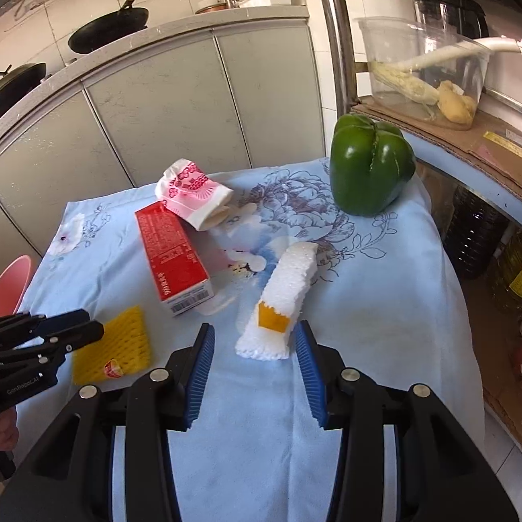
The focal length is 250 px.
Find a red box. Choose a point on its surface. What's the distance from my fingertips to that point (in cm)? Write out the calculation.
Where the fingertips would meet: pixel (256, 332), depth ≈ 12.9 cm
Red box: pixel (180, 278), depth ≈ 18.2 cm
Forward = object depth - fingertip depth = 18.2 - 12.9 = 5.3 cm
Right of the fingertips ≈ -5.7 cm
Down from the fingertips ≈ -2.6 cm
Distance = sqrt(forward^2 + right^2 + down^2) = sqrt(5.3^2 + (-5.7)^2 + (-2.6)^2) = 8.2 cm
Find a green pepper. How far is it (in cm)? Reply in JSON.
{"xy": [372, 164], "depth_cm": 16.1}
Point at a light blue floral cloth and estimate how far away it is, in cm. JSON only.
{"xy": [386, 301], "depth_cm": 15.8}
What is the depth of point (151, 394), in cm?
6.6
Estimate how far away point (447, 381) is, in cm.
10.9
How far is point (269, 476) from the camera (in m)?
0.10
